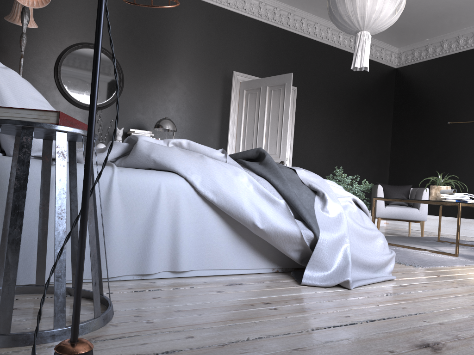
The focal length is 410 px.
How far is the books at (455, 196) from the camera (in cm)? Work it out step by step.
Edges: (441, 195), (469, 196)
Actual span ~ 31.5 cm
Apparent span = sqrt((469 - 441)**2 + (196 - 195)**2) = 28 px
Distance from the camera = focal length * actual span / apparent span = 410 * 31.5 / 28 = 461.2 cm
